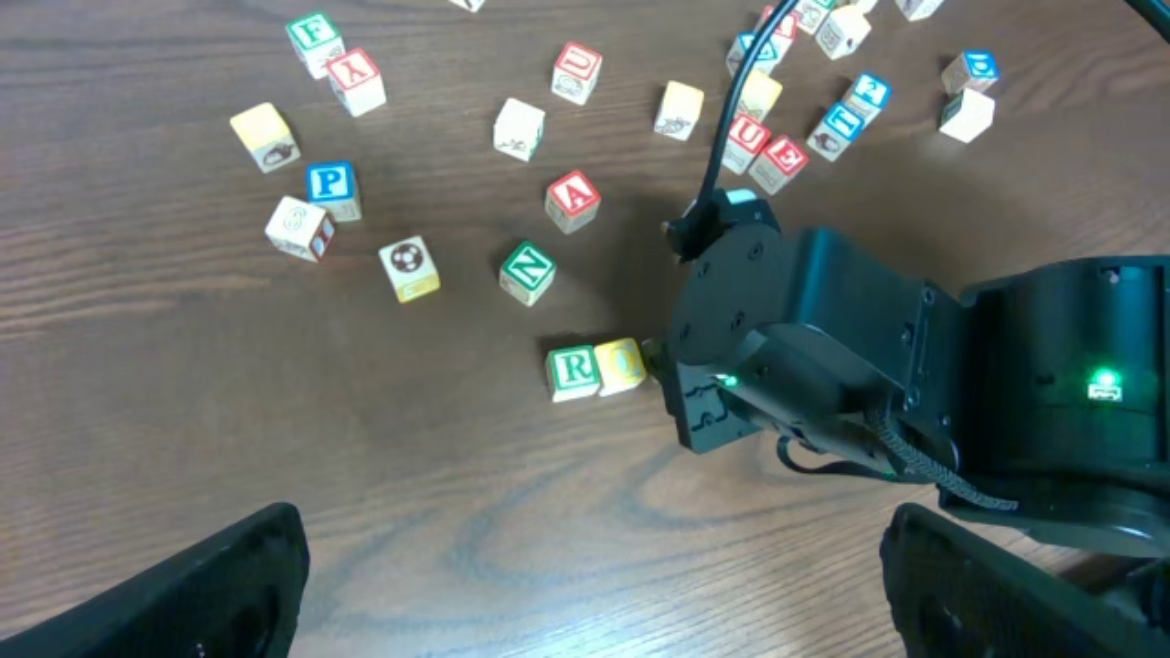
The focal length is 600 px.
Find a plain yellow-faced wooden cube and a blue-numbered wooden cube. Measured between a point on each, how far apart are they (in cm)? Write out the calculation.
Plain yellow-faced wooden cube: pixel (618, 357), depth ≈ 40.2 cm
Blue-numbered wooden cube: pixel (331, 180), depth ≈ 40.4 cm
Offset in the image plane ≈ 23.0 cm
Depth offset = 40.4 − 40.2 = 0.2 cm
Straight-line distance = √(offset in the image plane² + depth offset²) = √(23.0² + 0.2²) = 23.0 cm
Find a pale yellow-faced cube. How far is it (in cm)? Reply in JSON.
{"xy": [680, 110], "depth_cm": 47.3}
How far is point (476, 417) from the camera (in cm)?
40.4
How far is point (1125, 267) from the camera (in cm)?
18.2
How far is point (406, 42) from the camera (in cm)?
48.2
